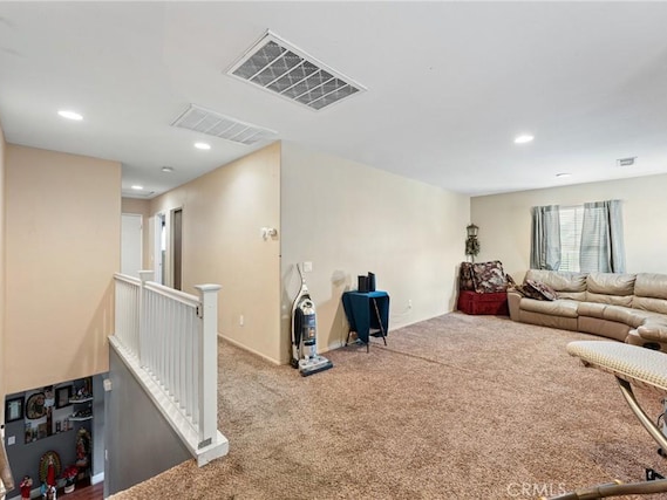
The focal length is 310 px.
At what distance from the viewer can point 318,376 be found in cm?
311

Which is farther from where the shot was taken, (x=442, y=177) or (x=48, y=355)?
(x=442, y=177)

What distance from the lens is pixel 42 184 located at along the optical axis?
3689mm

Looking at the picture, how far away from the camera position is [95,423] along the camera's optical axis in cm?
495

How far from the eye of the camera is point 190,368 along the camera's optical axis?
2.13 meters

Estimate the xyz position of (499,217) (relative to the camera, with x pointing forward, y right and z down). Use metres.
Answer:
(6.44, 3.58, -0.70)

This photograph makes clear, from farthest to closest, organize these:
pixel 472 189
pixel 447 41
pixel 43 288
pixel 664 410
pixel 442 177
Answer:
pixel 472 189 > pixel 442 177 > pixel 43 288 > pixel 664 410 > pixel 447 41

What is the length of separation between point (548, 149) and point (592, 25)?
2319 millimetres

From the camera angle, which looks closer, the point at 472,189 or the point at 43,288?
the point at 43,288

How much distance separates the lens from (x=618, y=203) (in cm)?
494

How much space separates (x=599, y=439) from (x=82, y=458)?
6672 mm

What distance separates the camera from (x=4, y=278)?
336 centimetres

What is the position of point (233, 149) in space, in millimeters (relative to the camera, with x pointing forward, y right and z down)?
(3717, -1170, -1195)

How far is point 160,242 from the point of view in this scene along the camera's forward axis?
6613mm

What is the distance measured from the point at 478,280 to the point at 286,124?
4.91 meters

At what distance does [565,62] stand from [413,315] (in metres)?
4.03

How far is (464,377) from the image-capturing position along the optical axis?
3.02 metres

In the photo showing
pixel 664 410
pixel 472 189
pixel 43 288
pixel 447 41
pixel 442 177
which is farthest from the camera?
pixel 472 189

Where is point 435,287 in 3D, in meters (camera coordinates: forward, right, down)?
(5.73, 1.94, 0.71)

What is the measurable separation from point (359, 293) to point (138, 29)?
314cm

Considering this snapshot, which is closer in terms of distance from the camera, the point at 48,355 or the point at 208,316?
the point at 208,316

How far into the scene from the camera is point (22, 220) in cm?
355

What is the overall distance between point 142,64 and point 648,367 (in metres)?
3.05
